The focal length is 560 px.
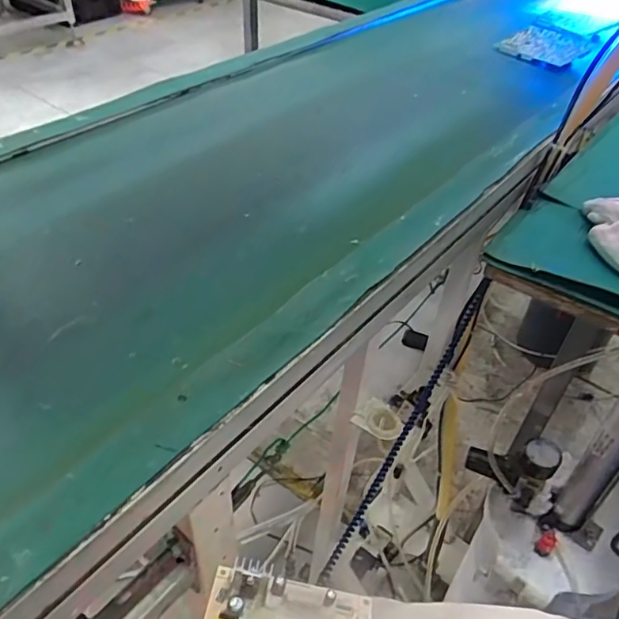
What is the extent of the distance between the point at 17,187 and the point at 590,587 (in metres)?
0.77

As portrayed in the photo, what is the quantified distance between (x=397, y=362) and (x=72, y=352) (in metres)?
1.14

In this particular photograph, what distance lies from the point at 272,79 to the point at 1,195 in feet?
1.31

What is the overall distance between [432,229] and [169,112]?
0.40 m

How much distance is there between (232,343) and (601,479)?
0.44 metres

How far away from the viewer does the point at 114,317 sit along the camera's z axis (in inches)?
17.72

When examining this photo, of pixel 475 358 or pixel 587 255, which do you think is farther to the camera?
pixel 475 358

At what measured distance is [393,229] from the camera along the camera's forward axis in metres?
0.54

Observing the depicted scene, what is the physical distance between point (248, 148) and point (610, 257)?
41.4 cm

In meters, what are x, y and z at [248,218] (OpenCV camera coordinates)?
(-0.060, -0.089, 0.551)

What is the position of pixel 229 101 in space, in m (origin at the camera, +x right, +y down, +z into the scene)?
(-0.105, -0.275, 0.742)

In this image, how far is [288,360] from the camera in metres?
0.41

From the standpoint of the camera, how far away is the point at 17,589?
0.29 meters

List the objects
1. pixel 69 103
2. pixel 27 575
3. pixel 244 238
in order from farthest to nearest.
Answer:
pixel 69 103
pixel 244 238
pixel 27 575

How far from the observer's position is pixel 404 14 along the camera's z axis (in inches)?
45.21

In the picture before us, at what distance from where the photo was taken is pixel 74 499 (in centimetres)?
32.6

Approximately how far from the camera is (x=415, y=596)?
3.015 ft

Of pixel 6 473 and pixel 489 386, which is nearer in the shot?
pixel 6 473

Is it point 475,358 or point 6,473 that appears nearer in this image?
point 6,473

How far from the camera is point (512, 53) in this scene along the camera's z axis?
0.96 meters

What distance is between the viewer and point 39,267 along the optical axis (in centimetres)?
48.5

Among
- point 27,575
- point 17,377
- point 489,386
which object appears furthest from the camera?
point 489,386

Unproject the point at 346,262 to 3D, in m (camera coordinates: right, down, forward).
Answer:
(0.032, -0.041, 0.492)
